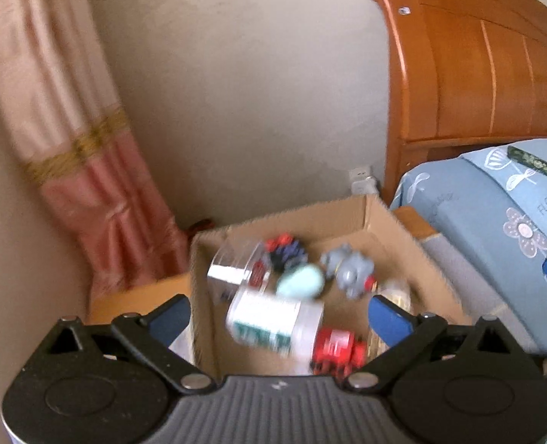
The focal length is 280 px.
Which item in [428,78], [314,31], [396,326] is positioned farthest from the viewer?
[314,31]

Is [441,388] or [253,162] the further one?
[253,162]

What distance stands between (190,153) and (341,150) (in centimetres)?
48.5

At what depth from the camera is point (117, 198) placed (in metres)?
0.529

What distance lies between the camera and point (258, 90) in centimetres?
74.9

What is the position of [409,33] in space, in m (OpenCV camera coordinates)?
(0.347, -0.492, 0.553)

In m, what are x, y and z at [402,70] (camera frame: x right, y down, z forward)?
(0.326, -0.389, 0.597)

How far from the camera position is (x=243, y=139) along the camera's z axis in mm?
830

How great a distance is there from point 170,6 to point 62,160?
0.489m

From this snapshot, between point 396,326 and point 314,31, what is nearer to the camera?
point 396,326

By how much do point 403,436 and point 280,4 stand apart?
0.845 meters

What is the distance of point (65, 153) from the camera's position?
40.6cm

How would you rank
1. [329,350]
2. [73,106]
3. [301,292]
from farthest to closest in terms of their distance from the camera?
[73,106], [301,292], [329,350]

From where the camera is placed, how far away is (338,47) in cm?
69.6

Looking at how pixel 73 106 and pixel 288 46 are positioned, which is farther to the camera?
pixel 288 46

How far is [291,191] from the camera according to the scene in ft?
3.187

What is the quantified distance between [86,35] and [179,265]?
0.633 metres

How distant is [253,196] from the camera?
95.6 centimetres

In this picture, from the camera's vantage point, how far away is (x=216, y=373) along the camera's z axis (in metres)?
0.255

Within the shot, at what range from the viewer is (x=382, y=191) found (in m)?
0.918

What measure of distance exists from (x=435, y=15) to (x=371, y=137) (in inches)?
18.71

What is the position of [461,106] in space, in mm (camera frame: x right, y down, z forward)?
(545, -344, 645)

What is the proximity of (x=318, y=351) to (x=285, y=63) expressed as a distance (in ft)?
2.407
